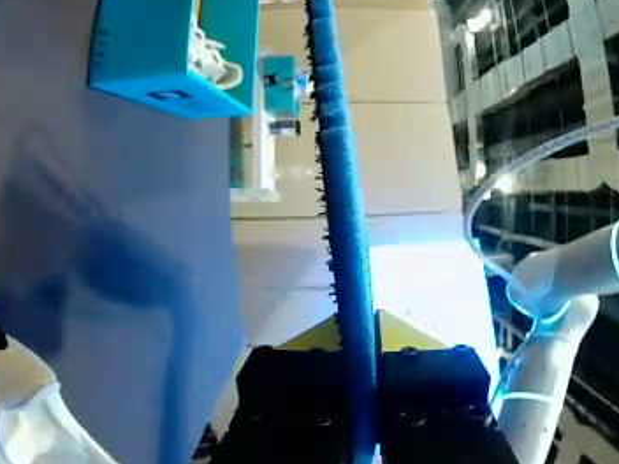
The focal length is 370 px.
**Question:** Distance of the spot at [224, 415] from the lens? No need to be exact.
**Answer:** The estimated depth of the spot at [224, 415] from the camera is 2294 millimetres.

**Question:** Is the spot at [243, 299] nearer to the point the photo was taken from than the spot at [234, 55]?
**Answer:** nope

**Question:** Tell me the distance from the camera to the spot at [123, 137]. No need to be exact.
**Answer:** The camera is separated from the spot at [123, 137] by 471 millimetres.

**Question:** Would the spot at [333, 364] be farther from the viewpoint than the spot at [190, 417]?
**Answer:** nope

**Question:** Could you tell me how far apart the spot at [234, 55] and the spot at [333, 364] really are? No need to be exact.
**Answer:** Measured point to point, the spot at [234, 55] and the spot at [333, 364] are 719 millimetres apart.

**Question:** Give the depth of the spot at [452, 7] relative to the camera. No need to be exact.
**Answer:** The z-distance from the camera to the spot at [452, 7] is 5376 millimetres.

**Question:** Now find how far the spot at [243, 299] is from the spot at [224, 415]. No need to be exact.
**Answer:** The Euclidean distance from the spot at [224, 415] to the spot at [243, 299] measures 860 millimetres.

